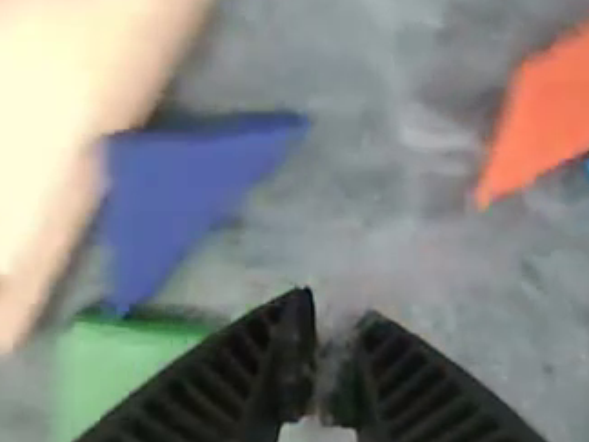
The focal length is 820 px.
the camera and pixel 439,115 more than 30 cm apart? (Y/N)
N.
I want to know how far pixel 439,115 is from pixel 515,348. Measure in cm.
I get 6.6 cm.
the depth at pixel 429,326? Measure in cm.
Estimated at 21.7 cm.
